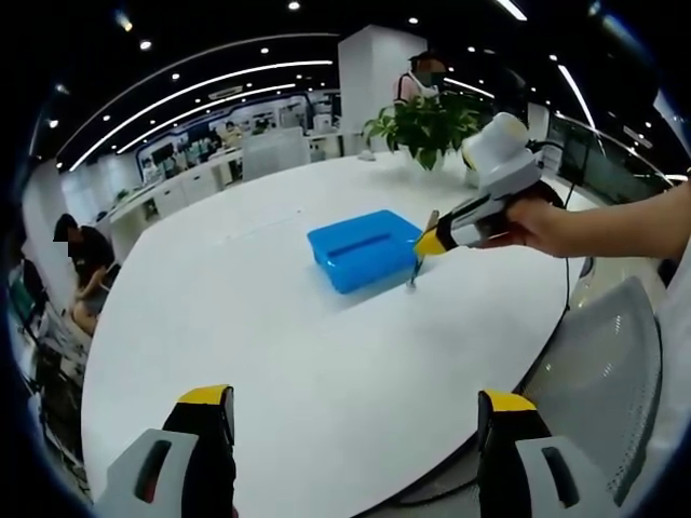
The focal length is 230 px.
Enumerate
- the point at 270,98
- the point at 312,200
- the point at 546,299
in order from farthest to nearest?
the point at 270,98, the point at 312,200, the point at 546,299

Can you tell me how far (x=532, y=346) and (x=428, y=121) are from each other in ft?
2.066

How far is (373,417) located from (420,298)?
0.605 feet

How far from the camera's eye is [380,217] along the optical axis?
429mm

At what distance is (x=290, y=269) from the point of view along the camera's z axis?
0.397m

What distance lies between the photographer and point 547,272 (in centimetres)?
35.2

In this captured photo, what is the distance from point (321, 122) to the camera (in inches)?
104.66

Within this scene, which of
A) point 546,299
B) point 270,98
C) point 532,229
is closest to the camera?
point 532,229

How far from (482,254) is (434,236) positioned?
0.217 meters

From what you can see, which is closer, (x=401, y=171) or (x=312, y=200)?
(x=312, y=200)

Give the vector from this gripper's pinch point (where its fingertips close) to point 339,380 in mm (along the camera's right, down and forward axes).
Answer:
(-25, 57, 125)

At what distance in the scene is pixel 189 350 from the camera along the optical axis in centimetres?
26.6

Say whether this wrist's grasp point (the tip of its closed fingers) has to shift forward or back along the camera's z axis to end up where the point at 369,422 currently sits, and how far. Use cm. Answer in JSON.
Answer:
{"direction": "forward", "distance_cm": 8.5}

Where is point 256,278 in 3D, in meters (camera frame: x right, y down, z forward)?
(-0.182, 0.000, 0.381)

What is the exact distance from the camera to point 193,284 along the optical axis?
1.248ft

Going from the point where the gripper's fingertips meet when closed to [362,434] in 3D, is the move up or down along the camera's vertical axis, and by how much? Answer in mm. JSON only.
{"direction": "down", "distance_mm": 98}

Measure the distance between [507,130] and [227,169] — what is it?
160.59 inches

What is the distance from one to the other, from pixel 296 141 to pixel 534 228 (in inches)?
62.05

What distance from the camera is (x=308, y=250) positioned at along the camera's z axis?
1.432ft

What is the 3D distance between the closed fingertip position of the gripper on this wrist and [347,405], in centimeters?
12.8

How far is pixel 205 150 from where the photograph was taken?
3.474 meters

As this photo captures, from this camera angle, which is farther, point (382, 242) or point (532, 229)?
point (382, 242)

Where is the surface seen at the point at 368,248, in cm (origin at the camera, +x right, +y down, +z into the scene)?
(2.0, -5.6, 42.2)

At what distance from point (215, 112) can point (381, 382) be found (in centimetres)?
588.7

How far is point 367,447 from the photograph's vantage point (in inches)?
7.09

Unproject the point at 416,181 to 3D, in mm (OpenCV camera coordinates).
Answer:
(204, -341, 733)

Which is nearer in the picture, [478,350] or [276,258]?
[478,350]
